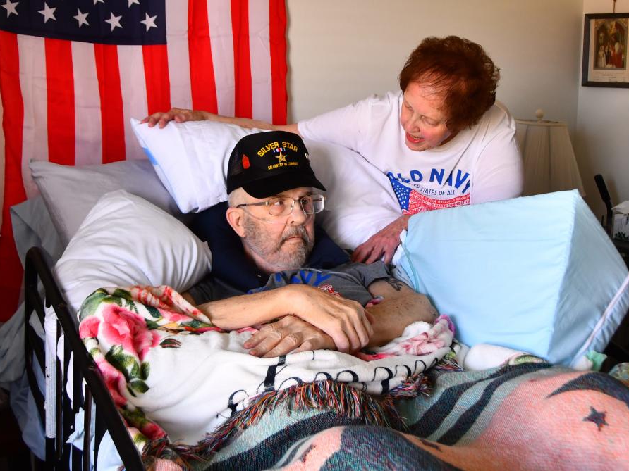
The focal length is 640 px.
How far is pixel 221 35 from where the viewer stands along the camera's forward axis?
2178mm

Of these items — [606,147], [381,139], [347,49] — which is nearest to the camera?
[381,139]

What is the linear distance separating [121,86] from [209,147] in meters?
0.45

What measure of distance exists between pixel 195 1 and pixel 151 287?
1.21m

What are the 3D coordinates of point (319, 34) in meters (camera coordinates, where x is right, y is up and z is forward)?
(0.02, 0.75, 2.40)

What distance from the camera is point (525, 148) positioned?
278cm

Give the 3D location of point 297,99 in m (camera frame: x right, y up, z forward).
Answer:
(-0.06, 0.51, 2.41)

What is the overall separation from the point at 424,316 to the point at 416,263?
197mm

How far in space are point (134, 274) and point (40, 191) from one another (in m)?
0.52

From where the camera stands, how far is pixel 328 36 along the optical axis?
2419 millimetres

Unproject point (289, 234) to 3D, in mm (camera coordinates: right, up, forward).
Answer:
(-64, 4, 1641)

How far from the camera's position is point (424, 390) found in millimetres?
1199

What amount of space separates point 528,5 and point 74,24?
2019 mm

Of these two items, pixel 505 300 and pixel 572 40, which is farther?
pixel 572 40

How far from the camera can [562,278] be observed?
1.25 m

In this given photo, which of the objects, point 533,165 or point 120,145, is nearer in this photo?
point 120,145

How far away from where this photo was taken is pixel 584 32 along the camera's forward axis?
307cm

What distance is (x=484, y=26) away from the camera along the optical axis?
9.29ft

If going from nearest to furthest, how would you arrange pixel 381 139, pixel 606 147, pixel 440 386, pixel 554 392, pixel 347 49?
1. pixel 554 392
2. pixel 440 386
3. pixel 381 139
4. pixel 347 49
5. pixel 606 147

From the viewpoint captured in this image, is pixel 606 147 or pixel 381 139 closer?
pixel 381 139

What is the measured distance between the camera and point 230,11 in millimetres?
2182

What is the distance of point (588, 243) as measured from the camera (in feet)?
4.16

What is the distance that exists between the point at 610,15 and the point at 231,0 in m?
1.77
